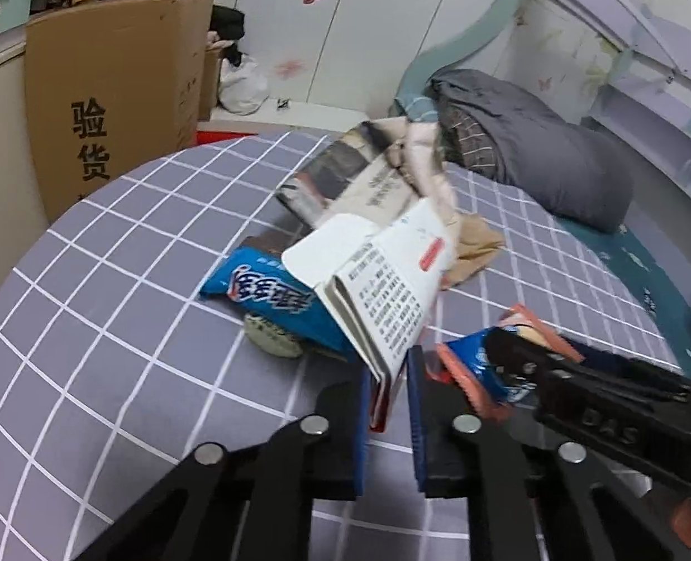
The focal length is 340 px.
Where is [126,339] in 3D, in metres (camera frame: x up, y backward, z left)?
(-0.029, -0.142, 0.108)

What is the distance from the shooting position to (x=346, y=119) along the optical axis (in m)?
1.30

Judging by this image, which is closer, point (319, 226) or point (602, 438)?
point (602, 438)

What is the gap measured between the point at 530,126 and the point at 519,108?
9.34 inches

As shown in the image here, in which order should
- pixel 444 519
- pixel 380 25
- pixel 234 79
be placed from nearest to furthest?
pixel 444 519 < pixel 234 79 < pixel 380 25

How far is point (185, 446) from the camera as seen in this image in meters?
0.12

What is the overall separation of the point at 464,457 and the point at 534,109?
153.8 centimetres

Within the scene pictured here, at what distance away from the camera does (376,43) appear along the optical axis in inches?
46.85

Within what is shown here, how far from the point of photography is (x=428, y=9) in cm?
107.6

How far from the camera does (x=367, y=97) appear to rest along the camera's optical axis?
1.38 metres

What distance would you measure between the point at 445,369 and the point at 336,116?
4.391 feet

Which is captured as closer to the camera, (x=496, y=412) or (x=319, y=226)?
(x=496, y=412)

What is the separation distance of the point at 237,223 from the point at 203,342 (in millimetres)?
93

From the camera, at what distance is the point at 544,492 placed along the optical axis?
0.193ft

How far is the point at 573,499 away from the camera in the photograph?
4.7cm

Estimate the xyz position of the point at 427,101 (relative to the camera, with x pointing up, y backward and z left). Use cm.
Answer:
(75.4, -128.0, -32.8)

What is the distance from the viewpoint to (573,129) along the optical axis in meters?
1.04

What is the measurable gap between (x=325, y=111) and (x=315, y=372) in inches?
54.18

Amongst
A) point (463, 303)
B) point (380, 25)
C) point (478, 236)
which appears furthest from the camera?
point (380, 25)

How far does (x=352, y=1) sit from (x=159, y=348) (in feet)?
4.75

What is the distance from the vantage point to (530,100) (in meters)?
1.22

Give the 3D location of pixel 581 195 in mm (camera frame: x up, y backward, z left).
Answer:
(310, -1013, -853)

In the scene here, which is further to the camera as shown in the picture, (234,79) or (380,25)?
(380,25)
